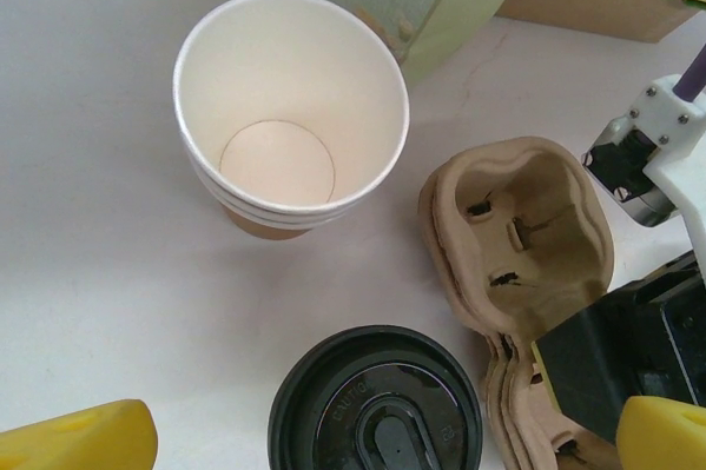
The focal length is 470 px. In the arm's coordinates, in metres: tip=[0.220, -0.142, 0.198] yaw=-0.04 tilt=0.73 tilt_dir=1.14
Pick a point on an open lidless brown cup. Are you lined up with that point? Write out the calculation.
Open lidless brown cup: at (290, 117)
Spot straight below the gripper: (313, 392)
Error right in the picture ~ -0.005 m
Error up in the picture ~ 0.141 m
Picture right, in the arm's axes = (cos(yaw), sin(yaw)) = (cos(-0.04), sin(-0.04)) = (0.999, -0.040)
Picture up, in the arm's axes = (-sin(yaw), cos(yaw)) = (0.040, 0.999)
Move = error right * picture right + error up * picture up = -0.005 * (0.999, -0.040) + 0.141 * (0.040, 0.999) = (0.001, 0.141) m
New position = tip + move = (0.220, -0.142) + (0.001, 0.141) = (0.221, -0.001) m
Distance to move = sqrt(0.001**2 + 0.141**2) = 0.141 m
Lined up (within 0.02 m)? 0.141 >= 0.02, so no
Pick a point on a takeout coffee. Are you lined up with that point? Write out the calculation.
Takeout coffee: at (377, 427)
Spot straight below the gripper: (313, 392)
Error right in the picture ~ 0.024 m
Error up in the picture ~ -0.013 m
Picture right, in the arm's axes = (cos(yaw), sin(yaw)) = (cos(-0.04), sin(-0.04)) = (0.999, -0.040)
Picture up, in the arm's axes = (-sin(yaw), cos(yaw)) = (0.040, 0.999)
Move = error right * picture right + error up * picture up = 0.024 * (0.999, -0.040) + (-0.013) * (0.040, 0.999) = (0.023, -0.014) m
New position = tip + move = (0.220, -0.142) + (0.023, -0.014) = (0.243, -0.156) m
Distance to move = sqrt(0.023**2 + (-0.014)**2) = 0.027 m
Lined up (within 0.02 m)? 0.027 >= 0.02, so no
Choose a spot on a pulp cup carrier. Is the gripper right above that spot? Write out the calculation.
Pulp cup carrier: at (519, 240)
Spot straight below the gripper: (313, 392)
Error right in the picture ~ 0.144 m
Error up in the picture ~ 0.083 m
Picture right, in the arm's axes = (cos(yaw), sin(yaw)) = (cos(-0.04), sin(-0.04)) = (0.999, -0.040)
Picture up, in the arm's axes = (-sin(yaw), cos(yaw)) = (0.040, 0.999)
Move = error right * picture right + error up * picture up = 0.144 * (0.999, -0.040) + 0.083 * (0.040, 0.999) = (0.147, 0.077) m
New position = tip + move = (0.220, -0.142) + (0.147, 0.077) = (0.367, -0.065) m
Distance to move = sqrt(0.147**2 + 0.077**2) = 0.166 m
Lined up (within 0.02 m)? 0.166 >= 0.02, so no
